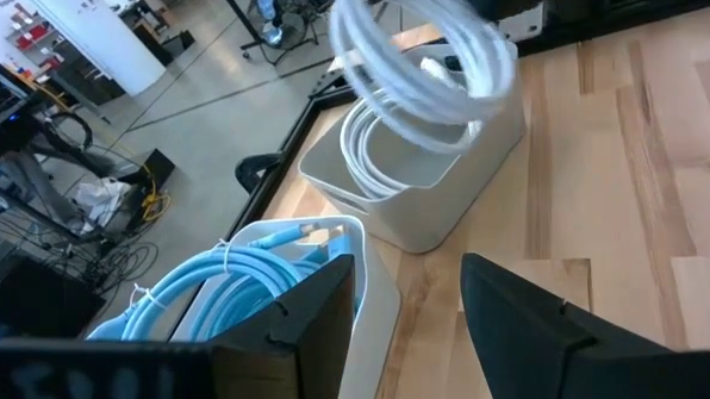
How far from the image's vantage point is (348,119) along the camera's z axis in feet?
1.246

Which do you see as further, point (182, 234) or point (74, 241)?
point (74, 241)

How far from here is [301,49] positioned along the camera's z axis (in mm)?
3599

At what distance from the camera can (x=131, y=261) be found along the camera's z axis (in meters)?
2.514

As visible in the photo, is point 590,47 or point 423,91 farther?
point 590,47

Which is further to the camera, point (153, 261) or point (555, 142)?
point (153, 261)

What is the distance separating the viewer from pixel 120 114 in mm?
5118

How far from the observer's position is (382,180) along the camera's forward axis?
13.30 inches

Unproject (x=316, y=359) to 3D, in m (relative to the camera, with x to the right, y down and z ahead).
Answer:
(-0.007, 0.031, 0.075)

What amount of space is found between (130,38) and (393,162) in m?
5.591

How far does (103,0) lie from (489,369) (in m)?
5.899

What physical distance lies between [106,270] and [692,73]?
304.8 centimetres

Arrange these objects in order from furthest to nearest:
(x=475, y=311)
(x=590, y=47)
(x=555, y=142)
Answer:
(x=590, y=47) > (x=555, y=142) > (x=475, y=311)

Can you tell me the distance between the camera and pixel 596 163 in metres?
0.302

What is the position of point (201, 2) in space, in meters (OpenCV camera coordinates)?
(-2.191, -2.819, 5.568)

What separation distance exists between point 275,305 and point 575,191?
11.47 inches

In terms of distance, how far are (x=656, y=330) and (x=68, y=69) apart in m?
6.239

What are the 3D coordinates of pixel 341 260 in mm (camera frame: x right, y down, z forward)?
(-4, 16, 102)

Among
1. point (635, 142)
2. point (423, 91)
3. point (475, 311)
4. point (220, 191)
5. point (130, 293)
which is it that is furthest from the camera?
point (220, 191)

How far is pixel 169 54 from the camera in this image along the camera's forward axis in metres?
5.443

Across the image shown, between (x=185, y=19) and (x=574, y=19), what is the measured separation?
6.124 m

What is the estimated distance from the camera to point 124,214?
2838mm

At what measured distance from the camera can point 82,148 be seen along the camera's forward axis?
115.89 inches
